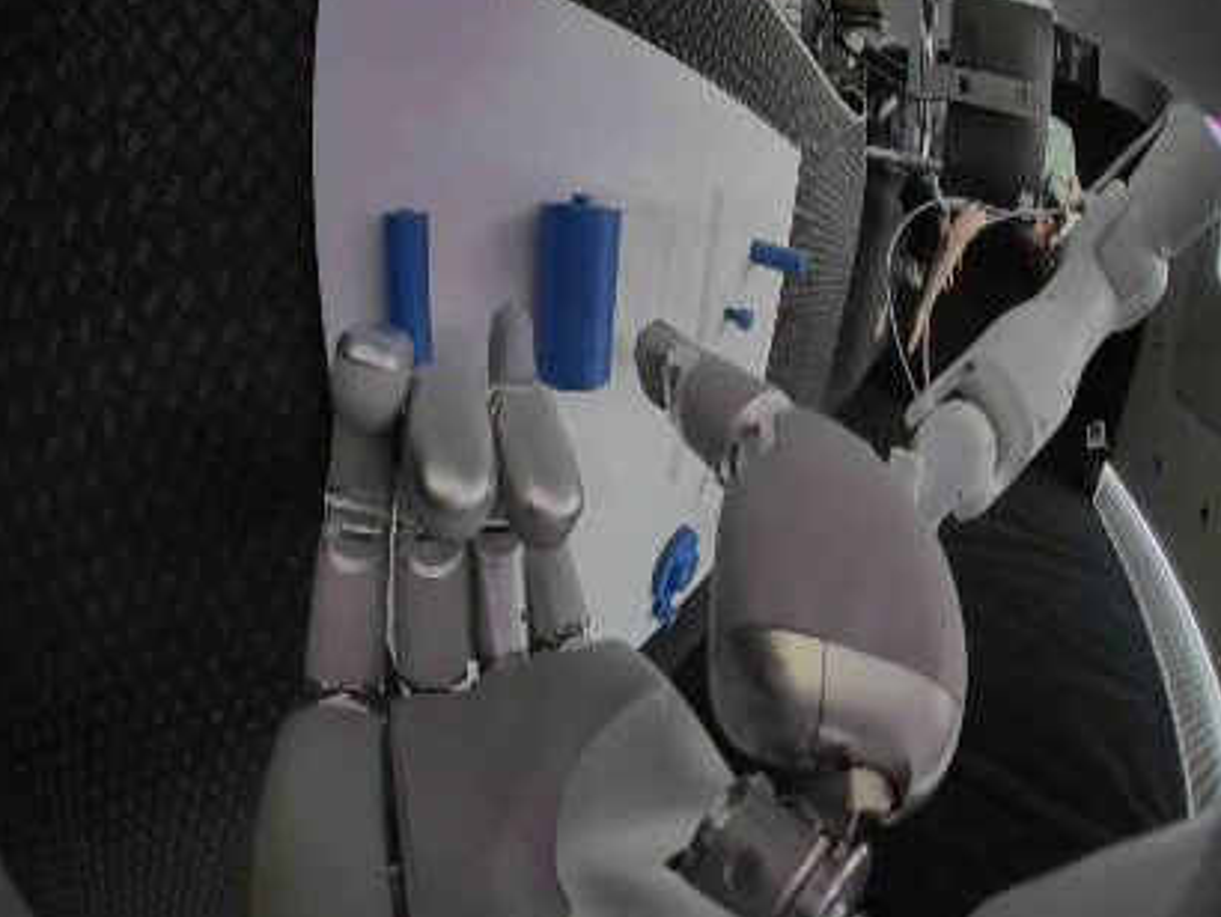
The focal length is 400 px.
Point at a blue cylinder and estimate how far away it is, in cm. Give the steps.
Position in the image: (576, 242)
Edges: (537, 291), (614, 291)
Apparent size = 614 - 537 = 77 px
Physical size: about 2.9 cm
Distance from the camera = focal length * physical size / apparent size = 400 * 2.9 / 77 = 15.1 cm
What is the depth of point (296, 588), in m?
0.124
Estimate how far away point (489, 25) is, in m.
0.114
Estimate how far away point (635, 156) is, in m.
0.180
